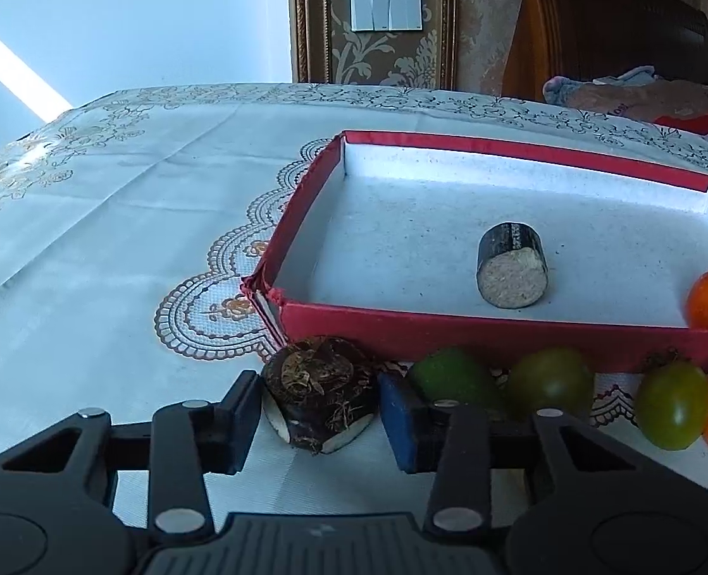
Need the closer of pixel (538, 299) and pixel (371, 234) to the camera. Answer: pixel (538, 299)
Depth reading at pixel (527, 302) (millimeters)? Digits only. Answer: 217
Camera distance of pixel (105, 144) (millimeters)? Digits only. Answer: 427
